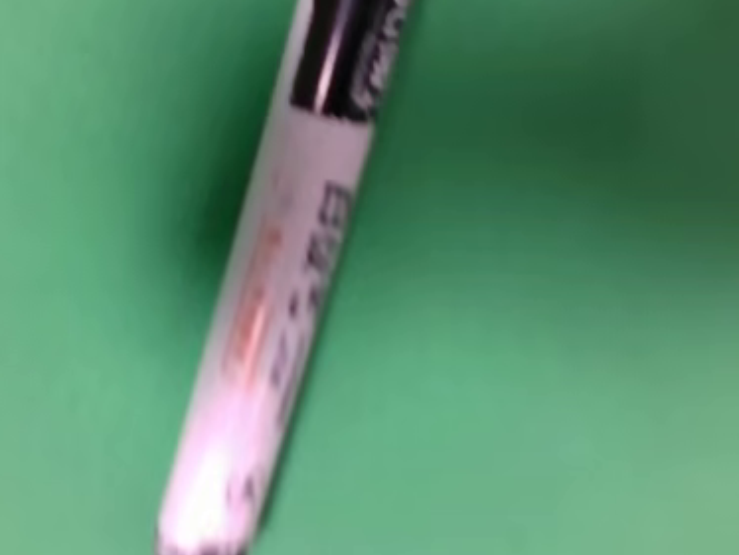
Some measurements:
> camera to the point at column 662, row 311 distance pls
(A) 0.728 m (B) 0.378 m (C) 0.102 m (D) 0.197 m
(D) 0.197 m
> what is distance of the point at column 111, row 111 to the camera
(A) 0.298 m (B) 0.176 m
(B) 0.176 m
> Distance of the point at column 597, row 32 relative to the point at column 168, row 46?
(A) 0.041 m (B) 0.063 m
(B) 0.063 m
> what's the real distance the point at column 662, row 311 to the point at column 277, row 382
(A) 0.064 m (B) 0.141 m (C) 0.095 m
(A) 0.064 m
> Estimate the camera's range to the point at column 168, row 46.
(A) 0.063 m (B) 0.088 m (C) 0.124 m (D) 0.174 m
(D) 0.174 m
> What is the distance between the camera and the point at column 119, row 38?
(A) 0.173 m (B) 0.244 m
(A) 0.173 m
